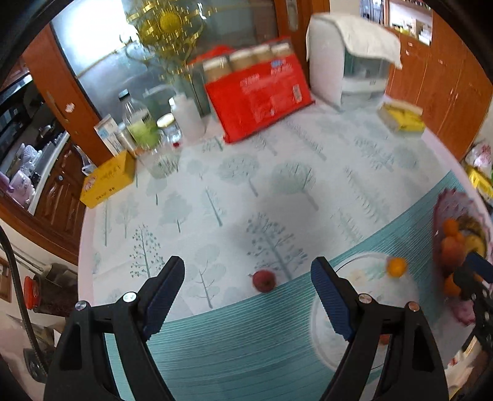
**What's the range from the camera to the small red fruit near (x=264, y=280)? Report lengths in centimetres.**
About 23.9 centimetres

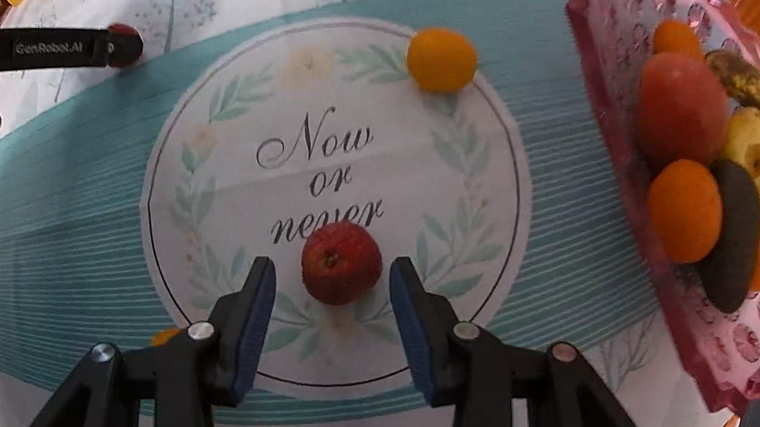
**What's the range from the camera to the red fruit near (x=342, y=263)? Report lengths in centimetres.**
About 12.1 centimetres

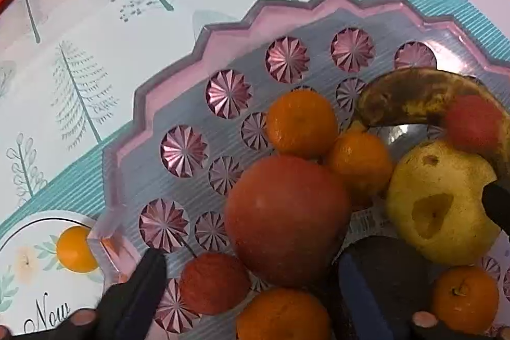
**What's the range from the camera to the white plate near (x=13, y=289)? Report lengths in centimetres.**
About 20.2 centimetres

